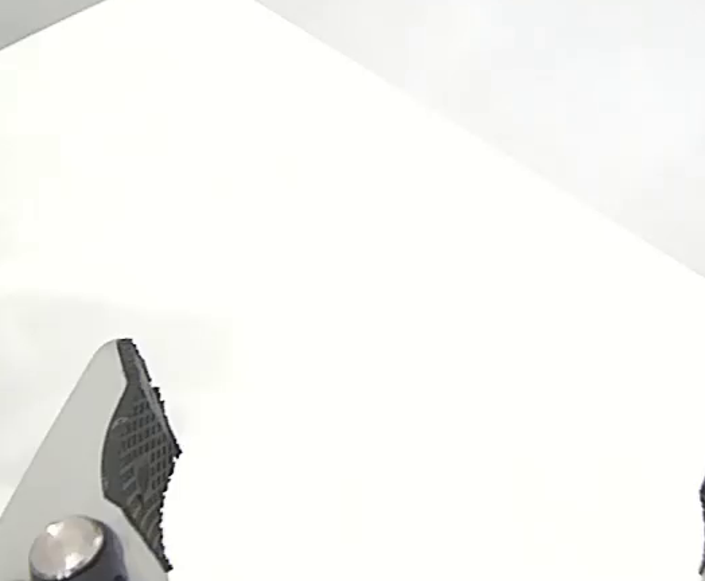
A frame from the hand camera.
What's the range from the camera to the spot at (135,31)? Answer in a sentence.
The spot at (135,31) is at a depth of 75.9 cm.
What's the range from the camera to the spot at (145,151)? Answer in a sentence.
The spot at (145,151) is at a depth of 63.0 cm.
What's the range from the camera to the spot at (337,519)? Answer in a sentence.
The spot at (337,519) is at a depth of 38.6 cm.
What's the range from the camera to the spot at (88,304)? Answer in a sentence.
The spot at (88,304) is at a depth of 53.0 cm.
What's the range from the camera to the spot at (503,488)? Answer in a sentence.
The spot at (503,488) is at a depth of 37.3 cm.
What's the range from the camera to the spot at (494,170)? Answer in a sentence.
The spot at (494,170) is at a depth of 52.9 cm.
